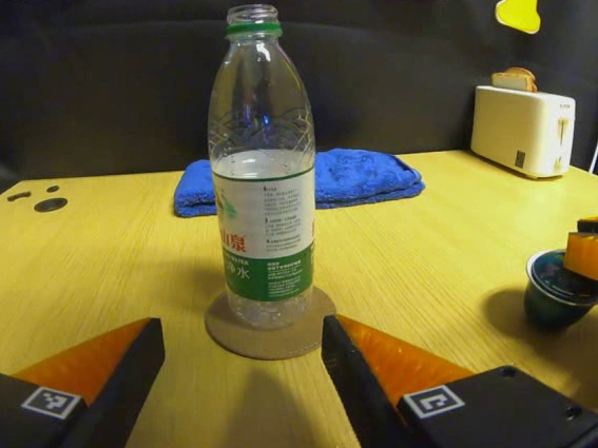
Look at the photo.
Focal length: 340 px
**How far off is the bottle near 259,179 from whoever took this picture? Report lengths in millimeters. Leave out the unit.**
87

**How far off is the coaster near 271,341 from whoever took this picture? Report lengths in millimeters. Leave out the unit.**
118

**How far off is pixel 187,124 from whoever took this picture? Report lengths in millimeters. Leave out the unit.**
250

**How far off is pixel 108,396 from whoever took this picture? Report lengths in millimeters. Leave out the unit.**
69

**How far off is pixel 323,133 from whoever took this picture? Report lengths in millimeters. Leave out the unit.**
283

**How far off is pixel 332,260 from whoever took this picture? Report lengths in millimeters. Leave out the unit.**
166

